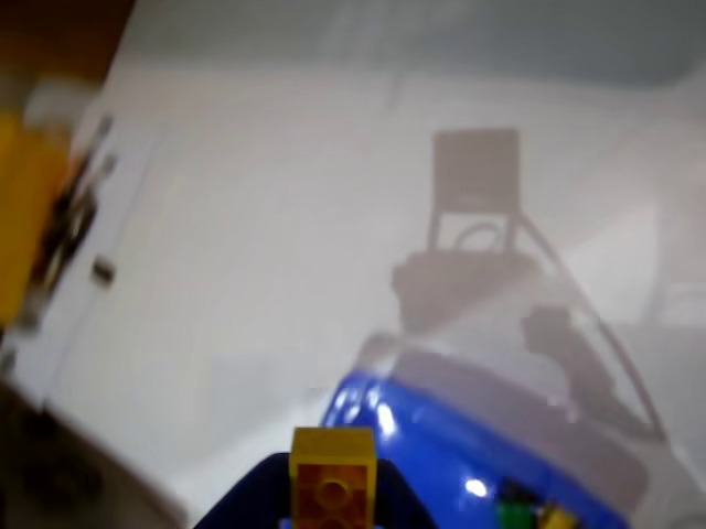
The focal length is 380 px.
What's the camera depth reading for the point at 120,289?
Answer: 40.2 centimeters, roughly.
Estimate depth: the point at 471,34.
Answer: Approximately 27.7 centimeters.
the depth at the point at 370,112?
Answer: I'd say 30.1 centimeters.
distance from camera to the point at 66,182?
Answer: Its depth is about 46.6 centimeters.
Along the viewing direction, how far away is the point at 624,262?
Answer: Maybe 23.1 centimeters.
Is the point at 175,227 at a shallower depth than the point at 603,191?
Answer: No.
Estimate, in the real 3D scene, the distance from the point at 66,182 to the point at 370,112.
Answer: Approximately 39.7 centimeters.
